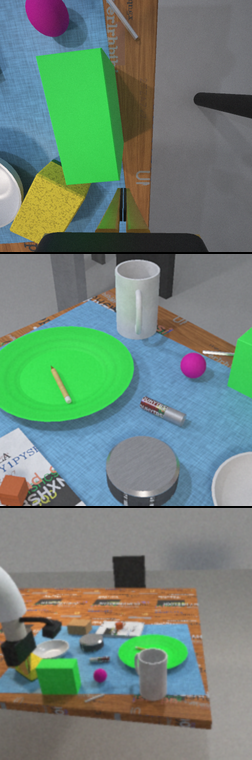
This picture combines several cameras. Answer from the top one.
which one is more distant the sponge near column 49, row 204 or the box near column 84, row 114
the sponge
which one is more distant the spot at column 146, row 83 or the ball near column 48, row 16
the spot at column 146, row 83
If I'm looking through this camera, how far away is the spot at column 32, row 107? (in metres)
0.199 m
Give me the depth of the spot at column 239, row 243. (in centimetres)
131.7 cm
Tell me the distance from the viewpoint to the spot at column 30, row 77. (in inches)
7.5 in
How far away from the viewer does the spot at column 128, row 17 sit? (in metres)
0.171 m
